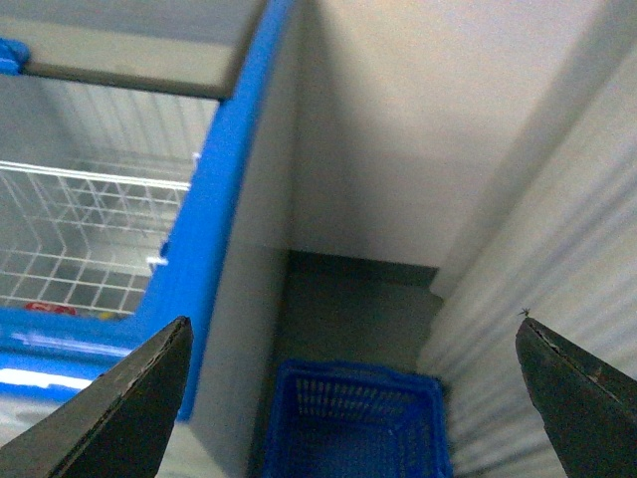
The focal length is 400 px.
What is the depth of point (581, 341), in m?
0.490
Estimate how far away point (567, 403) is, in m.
0.083
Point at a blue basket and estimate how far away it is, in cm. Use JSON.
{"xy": [350, 420], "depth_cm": 84.8}
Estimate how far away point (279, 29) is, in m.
0.469
